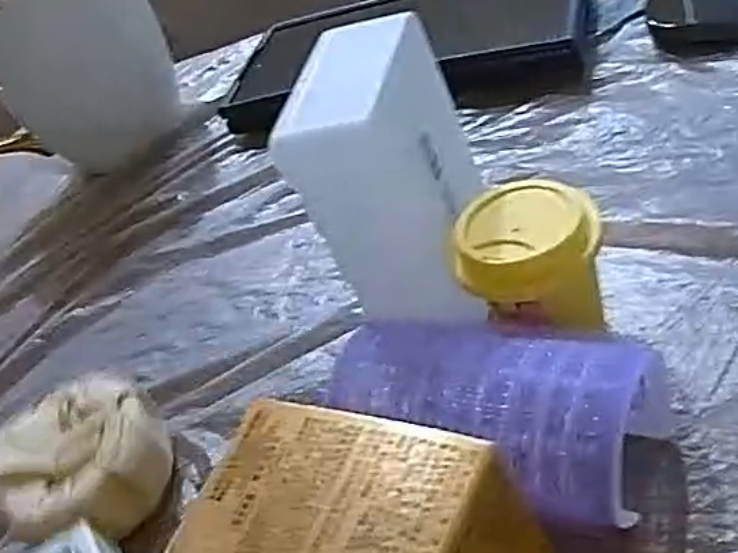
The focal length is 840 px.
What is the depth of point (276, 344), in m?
0.254
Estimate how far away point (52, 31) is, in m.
0.323
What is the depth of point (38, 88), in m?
0.341
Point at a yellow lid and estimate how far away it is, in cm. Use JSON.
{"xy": [522, 234], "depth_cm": 18.3}
